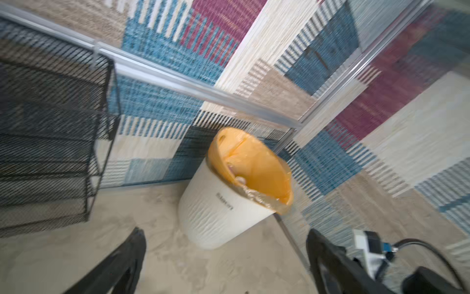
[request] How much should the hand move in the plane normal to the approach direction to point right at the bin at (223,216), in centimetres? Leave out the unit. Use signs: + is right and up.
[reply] -1.0, -25.5
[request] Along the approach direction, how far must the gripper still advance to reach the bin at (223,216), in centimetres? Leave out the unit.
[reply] 23.1
